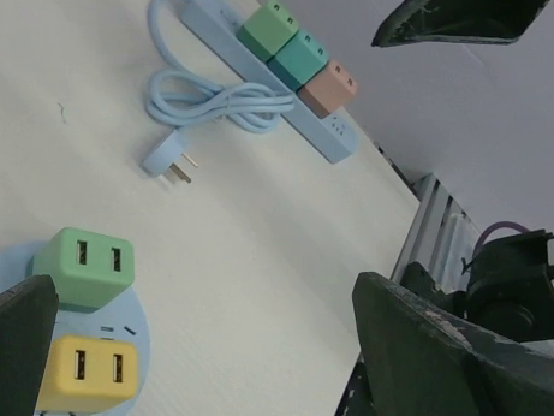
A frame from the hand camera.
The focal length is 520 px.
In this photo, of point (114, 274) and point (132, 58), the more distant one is point (132, 58).
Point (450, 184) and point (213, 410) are 22 inches apart.
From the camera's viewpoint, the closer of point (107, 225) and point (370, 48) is point (107, 225).
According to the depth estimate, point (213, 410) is 13 inches from the camera.
